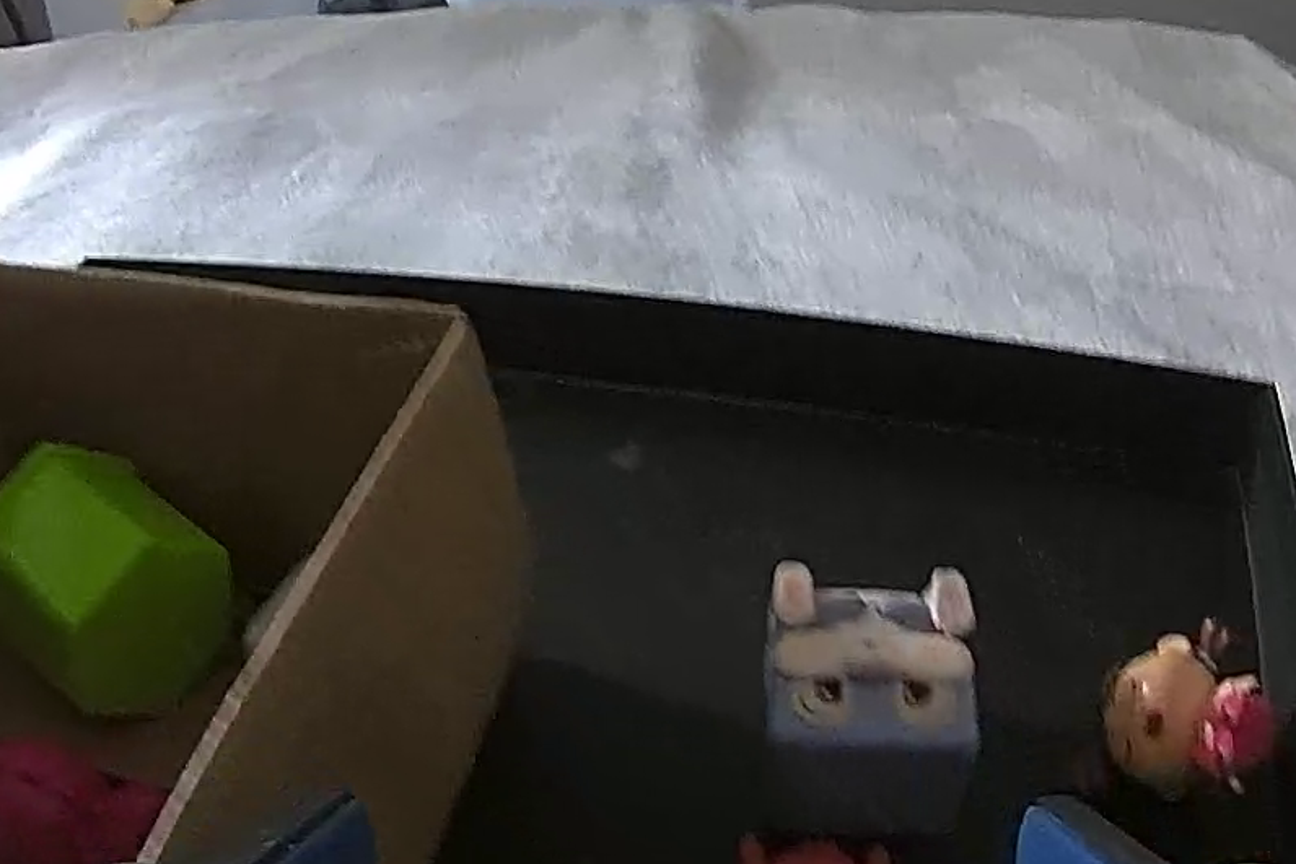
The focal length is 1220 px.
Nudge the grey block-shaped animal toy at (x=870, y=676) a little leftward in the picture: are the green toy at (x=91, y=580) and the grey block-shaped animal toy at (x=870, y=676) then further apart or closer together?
closer together
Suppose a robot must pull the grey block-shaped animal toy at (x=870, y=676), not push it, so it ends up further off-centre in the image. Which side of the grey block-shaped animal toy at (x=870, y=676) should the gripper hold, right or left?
right
